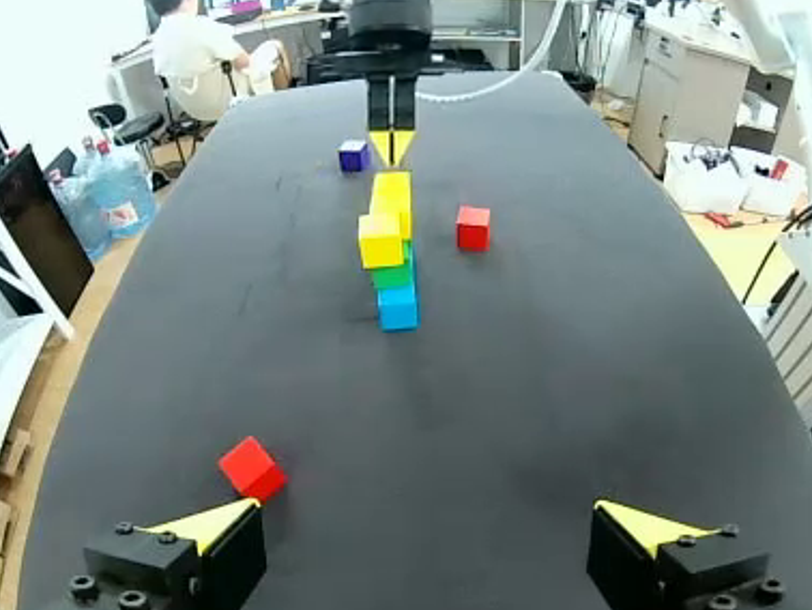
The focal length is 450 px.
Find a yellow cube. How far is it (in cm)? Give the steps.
Pixel: (377, 230)
Edges: (381, 213), (381, 267)
Size in the image = 267 − 213 = 54 px
Physical size ≈ 4.2 cm
Distance = focal length × physical size ÷ size in the image = 450 × 4.2 ÷ 54 = 35.0 cm
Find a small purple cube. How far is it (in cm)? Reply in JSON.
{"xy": [353, 151], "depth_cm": 53.5}
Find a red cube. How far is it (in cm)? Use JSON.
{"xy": [248, 462], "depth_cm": 27.8}
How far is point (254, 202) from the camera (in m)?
0.525
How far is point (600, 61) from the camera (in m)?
2.271
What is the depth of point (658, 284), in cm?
40.7
